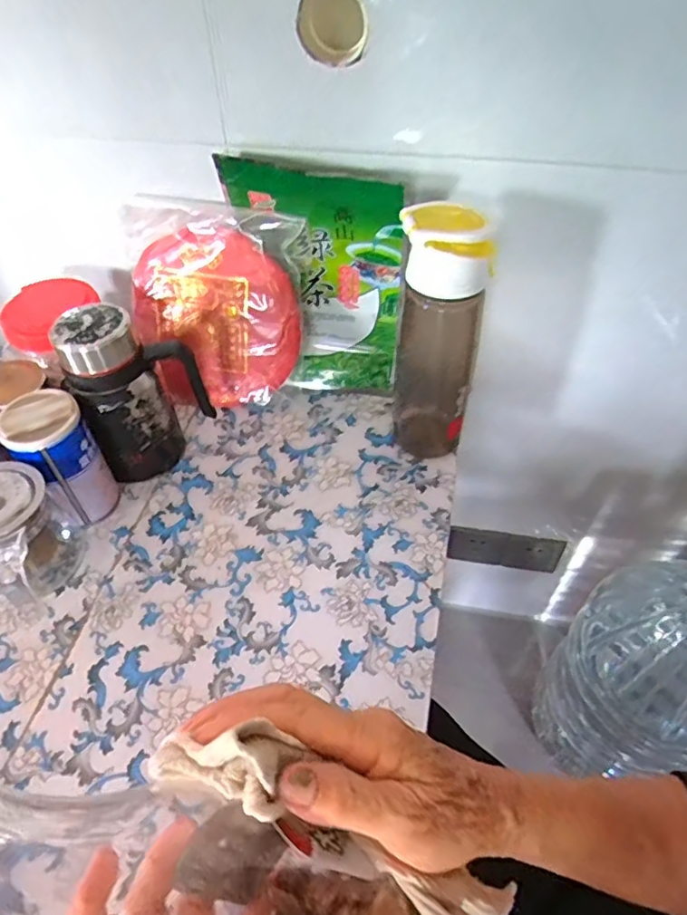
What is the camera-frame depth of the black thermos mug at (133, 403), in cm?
56.1
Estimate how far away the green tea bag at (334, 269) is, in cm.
60.0
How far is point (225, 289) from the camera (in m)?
0.594
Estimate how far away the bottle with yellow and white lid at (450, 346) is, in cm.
53.9
